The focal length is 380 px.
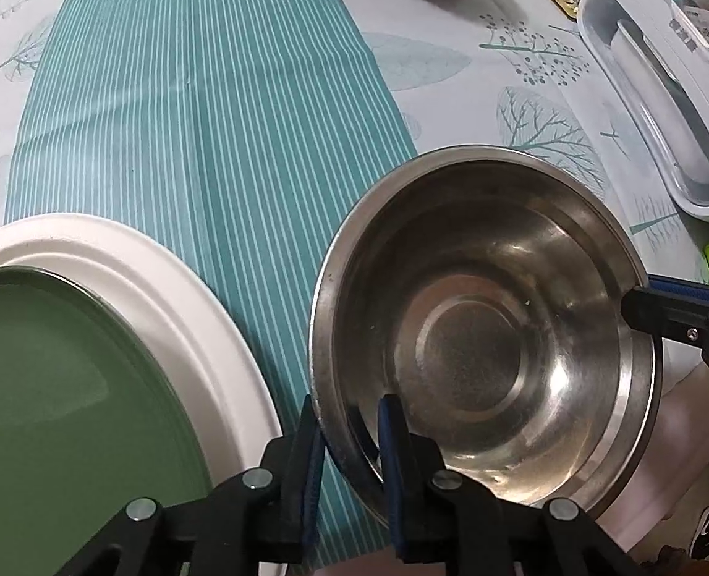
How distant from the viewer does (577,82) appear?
241 mm

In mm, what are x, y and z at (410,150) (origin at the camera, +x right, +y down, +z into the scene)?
(29, -72, 188)

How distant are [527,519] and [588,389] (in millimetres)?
107

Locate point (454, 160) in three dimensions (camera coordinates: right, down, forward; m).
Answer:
(0.036, -0.046, 0.128)

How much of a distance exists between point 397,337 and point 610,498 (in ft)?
0.367

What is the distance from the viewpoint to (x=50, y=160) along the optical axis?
153mm

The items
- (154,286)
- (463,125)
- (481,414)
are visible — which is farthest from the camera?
(463,125)

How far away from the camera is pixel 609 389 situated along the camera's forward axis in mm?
139

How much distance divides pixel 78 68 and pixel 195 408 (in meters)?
0.233

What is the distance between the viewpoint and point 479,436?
5.93 inches

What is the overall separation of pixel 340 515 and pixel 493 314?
11.0 cm

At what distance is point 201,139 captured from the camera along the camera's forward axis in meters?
0.169

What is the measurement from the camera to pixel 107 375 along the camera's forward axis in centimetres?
10.9

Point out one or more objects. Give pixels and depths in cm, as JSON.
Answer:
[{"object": "white plate", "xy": [177, 288], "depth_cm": 13.2}, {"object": "green plate", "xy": [40, 418], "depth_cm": 10.6}]

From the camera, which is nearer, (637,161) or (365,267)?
(365,267)

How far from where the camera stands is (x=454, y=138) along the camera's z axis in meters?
0.196

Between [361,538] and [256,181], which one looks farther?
[256,181]

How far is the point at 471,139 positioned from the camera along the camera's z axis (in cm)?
19.8
